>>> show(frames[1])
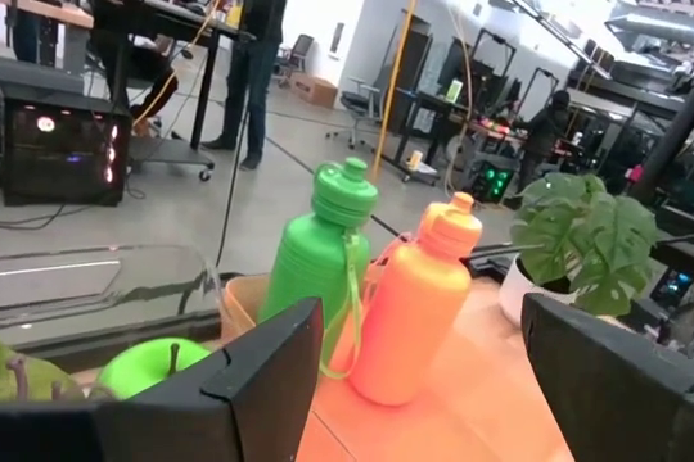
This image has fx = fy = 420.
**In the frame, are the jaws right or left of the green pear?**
Right

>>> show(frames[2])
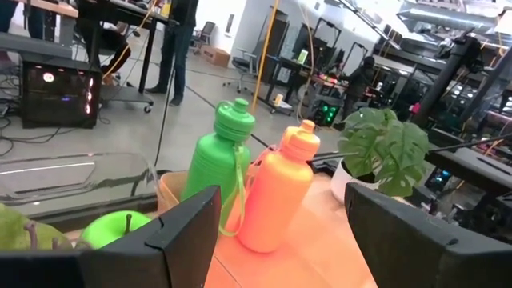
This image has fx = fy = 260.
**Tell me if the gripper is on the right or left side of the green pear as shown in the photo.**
Right

